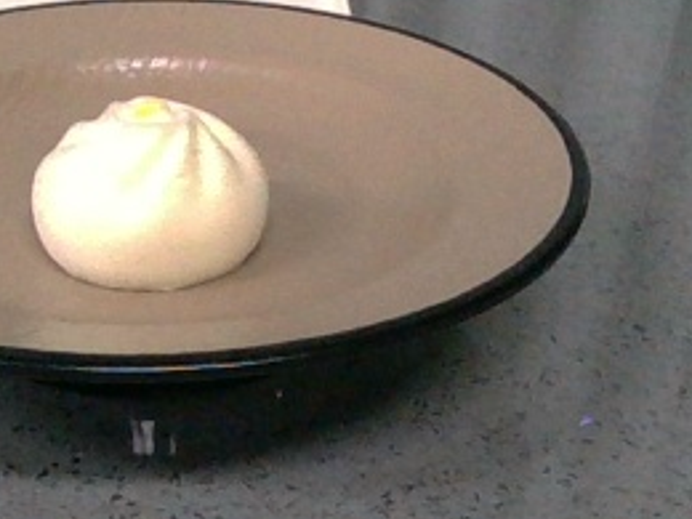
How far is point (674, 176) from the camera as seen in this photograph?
386 mm

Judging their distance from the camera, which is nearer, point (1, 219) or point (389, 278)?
point (389, 278)

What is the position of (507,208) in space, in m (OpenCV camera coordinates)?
(0.038, -0.012, 0.260)

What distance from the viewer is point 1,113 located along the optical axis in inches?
12.84

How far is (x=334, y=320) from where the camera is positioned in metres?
0.21

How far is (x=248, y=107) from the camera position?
34.4cm

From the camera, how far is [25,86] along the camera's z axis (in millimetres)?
335

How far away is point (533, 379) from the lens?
0.27m

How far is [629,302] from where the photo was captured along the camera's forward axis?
309 millimetres

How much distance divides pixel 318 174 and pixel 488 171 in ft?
0.19

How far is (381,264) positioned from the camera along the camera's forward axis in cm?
27.1

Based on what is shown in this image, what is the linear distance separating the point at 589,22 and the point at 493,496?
1.221 feet

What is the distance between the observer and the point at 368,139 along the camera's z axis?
32.3cm

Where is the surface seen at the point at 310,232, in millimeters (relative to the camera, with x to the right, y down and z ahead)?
(-11, -7, 300)

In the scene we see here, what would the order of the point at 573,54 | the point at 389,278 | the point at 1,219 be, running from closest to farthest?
the point at 389,278, the point at 1,219, the point at 573,54

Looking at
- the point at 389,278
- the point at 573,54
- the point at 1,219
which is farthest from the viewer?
the point at 573,54

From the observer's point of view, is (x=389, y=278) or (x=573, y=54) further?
(x=573, y=54)

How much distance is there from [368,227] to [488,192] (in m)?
0.04

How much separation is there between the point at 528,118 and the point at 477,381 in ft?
0.25

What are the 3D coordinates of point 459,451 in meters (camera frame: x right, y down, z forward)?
(0.025, 0.044, 0.246)

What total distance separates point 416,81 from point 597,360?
10.3cm

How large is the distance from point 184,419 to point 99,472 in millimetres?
26
